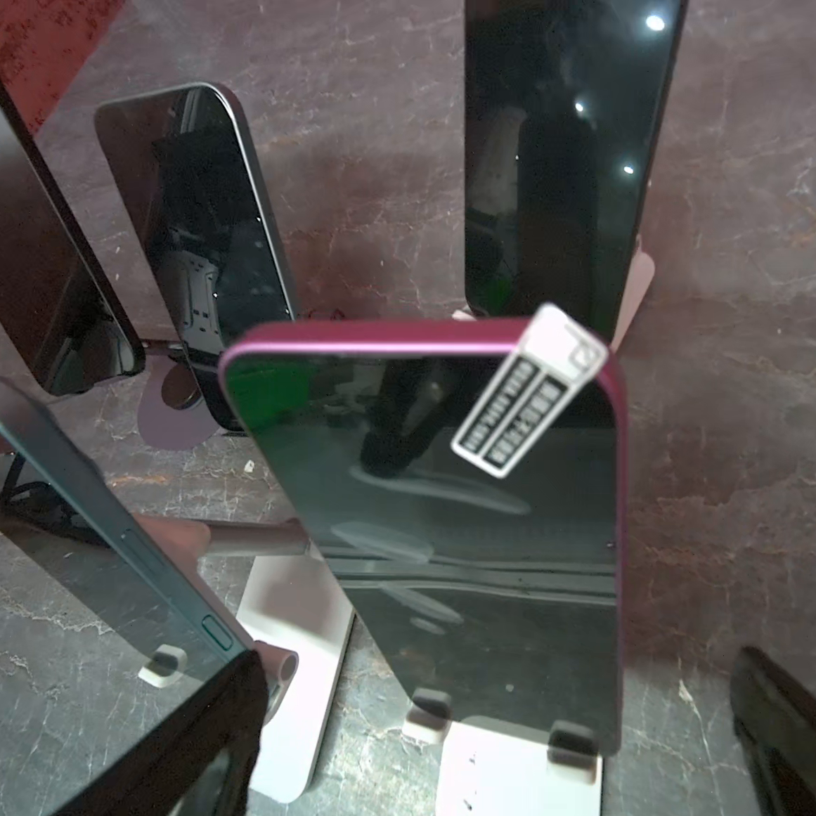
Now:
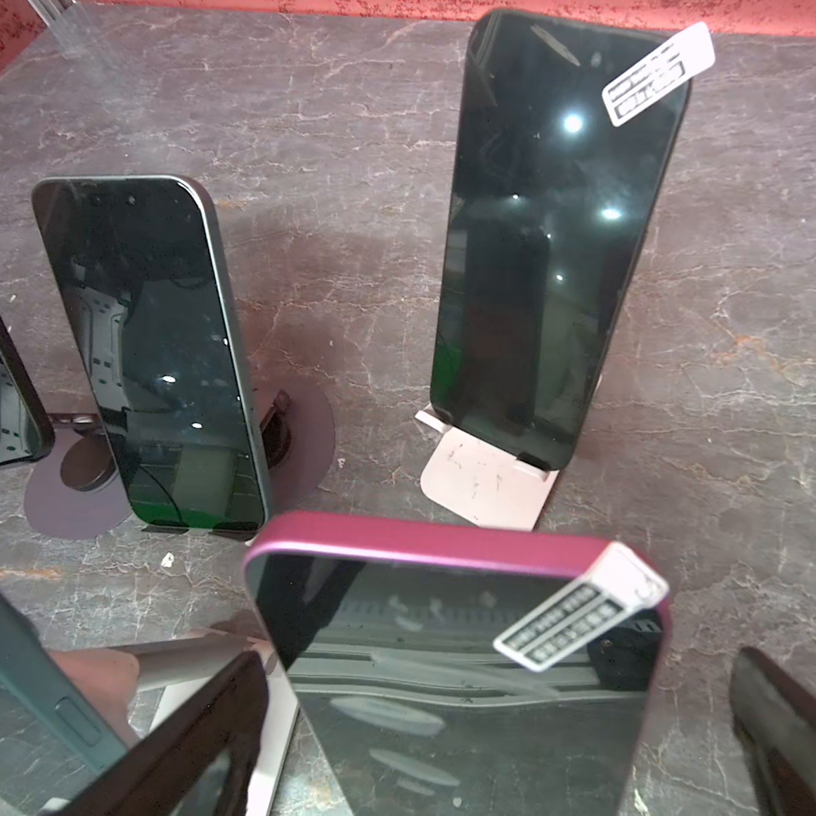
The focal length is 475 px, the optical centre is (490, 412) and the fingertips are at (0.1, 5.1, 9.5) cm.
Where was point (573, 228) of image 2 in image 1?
[593, 68]
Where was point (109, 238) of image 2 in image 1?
[164, 164]
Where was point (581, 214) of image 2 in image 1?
[600, 48]
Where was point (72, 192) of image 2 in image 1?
[122, 113]
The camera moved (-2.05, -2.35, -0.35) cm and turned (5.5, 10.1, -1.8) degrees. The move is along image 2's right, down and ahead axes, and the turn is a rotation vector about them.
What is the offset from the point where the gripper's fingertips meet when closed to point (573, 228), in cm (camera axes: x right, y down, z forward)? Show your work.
Same point in image 1: (593, 68)
Lens distortion: small, but non-square pixels can throw off triangulation
Depth by eye ≈ 16.0 cm
Right of the camera ≈ 2.8 cm
Down from the camera ≈ -5.8 cm
From the fingertips = (right, down, depth) - fingertips = (2.8, -5.8, 16.0) - (0.1, 5.1, 9.5) = (2.7, -10.9, 6.5) cm
Between the fingers? no
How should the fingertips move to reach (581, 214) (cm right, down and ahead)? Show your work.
Same point in image 1: (600, 48)
Lens distortion: small, but non-square pixels can throw off triangulation
Depth by eye ≈ 15.7 cm
Right of the camera ≈ 3.0 cm
Down from the camera ≈ -6.1 cm
From the fingertips = (right, down, depth) - fingertips = (3.0, -6.1, 15.7) - (0.1, 5.1, 9.5) = (2.9, -11.2, 6.2) cm
Between the fingers? no
